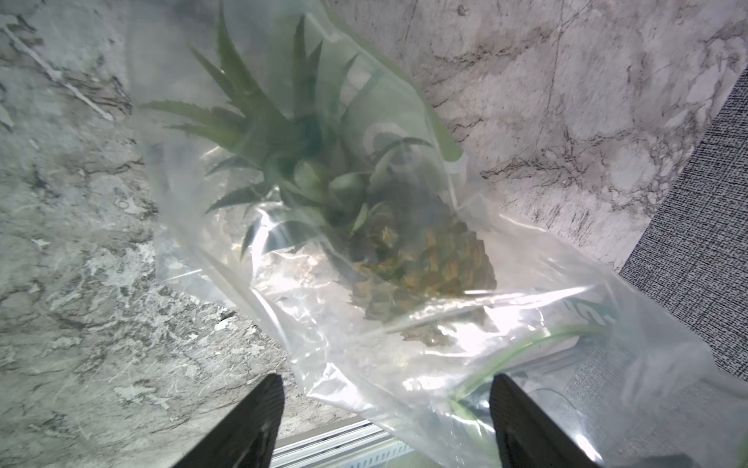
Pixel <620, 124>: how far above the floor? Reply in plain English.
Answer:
It's 0 millimetres up.
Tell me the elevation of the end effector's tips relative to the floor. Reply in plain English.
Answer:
The tips are 138 millimetres up.
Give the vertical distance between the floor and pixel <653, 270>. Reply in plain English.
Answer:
It's 19 millimetres up.
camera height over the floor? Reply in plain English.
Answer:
The camera is at 192 millimetres.
